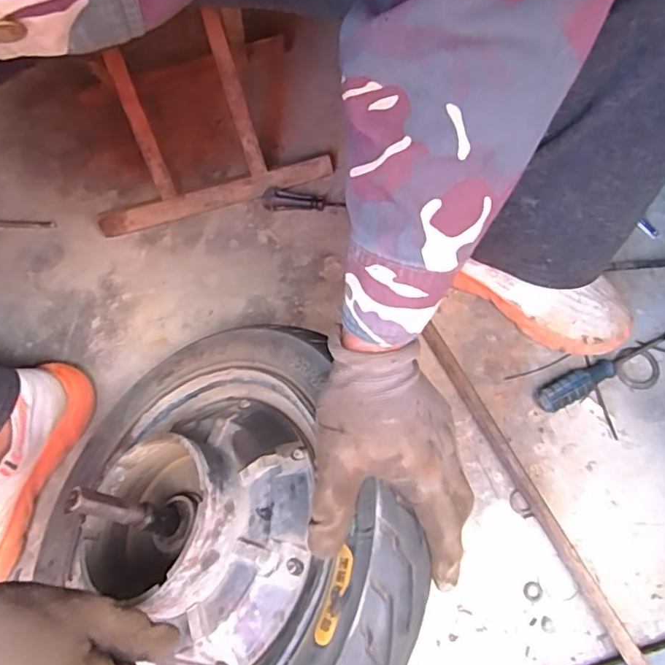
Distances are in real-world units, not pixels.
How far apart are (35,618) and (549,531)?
0.441 metres

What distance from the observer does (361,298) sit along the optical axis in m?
0.344

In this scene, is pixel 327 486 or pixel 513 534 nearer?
pixel 327 486

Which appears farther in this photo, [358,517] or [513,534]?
[513,534]

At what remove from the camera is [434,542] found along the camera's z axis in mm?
350

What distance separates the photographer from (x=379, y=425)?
13.48 inches

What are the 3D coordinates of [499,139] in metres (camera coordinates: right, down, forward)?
(0.087, -0.101, 0.281)

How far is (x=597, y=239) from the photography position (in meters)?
0.465

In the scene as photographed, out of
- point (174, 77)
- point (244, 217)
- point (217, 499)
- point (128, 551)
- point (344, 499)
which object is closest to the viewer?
point (344, 499)

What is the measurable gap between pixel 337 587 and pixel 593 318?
1.317 ft

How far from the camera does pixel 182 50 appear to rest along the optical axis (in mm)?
817

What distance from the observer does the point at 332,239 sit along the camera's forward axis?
2.293 feet

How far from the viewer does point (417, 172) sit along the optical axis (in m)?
0.302

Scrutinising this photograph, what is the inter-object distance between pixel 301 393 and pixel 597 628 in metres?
0.367

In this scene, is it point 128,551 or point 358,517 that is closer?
point 358,517

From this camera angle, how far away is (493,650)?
0.512m

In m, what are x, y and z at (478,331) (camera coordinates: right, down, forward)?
(0.172, -0.001, 0.635)

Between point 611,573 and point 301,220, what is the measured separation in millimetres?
530

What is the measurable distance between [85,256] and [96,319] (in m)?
0.090

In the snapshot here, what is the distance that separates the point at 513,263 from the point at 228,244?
35.7 cm

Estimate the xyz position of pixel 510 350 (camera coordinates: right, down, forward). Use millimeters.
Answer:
(207, 20, 622)

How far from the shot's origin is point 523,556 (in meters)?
0.538

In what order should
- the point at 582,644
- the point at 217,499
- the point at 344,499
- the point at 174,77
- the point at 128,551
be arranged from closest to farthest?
the point at 344,499
the point at 217,499
the point at 128,551
the point at 582,644
the point at 174,77
